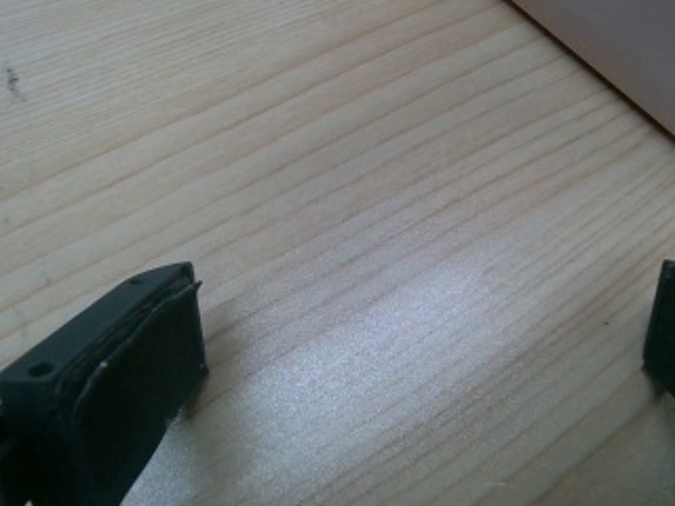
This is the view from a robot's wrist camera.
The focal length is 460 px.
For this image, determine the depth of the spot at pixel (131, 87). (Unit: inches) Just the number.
5.6
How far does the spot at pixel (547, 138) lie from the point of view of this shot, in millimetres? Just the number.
124
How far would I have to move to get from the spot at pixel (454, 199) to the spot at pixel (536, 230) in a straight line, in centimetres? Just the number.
2.2
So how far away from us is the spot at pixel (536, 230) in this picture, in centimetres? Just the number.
11.2
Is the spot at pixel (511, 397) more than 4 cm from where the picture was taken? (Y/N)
Y
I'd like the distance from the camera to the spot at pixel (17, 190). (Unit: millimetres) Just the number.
128
